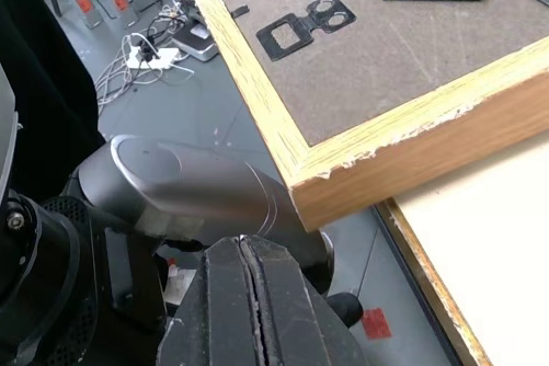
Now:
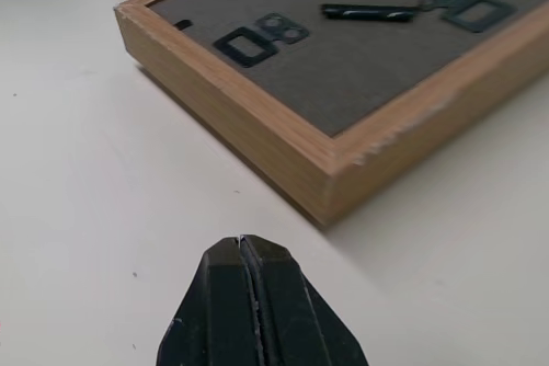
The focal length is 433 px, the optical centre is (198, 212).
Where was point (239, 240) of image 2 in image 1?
on the gripper
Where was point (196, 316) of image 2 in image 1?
on the gripper
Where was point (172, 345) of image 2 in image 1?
on the gripper
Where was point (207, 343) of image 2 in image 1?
on the gripper
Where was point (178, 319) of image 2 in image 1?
on the gripper
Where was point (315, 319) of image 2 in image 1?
on the gripper
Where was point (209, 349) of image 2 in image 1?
on the gripper
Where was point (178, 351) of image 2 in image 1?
on the gripper
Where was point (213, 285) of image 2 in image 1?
on the gripper
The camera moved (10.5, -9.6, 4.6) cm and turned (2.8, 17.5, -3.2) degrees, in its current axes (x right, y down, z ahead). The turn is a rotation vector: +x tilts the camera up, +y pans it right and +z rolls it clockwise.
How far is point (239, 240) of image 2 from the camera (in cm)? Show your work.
Same point in image 1: it moves with the camera, so can't triangulate
Depth: about 9.8 cm
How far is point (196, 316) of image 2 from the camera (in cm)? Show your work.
Same point in image 1: it moves with the camera, so can't triangulate
Depth: about 7.1 cm
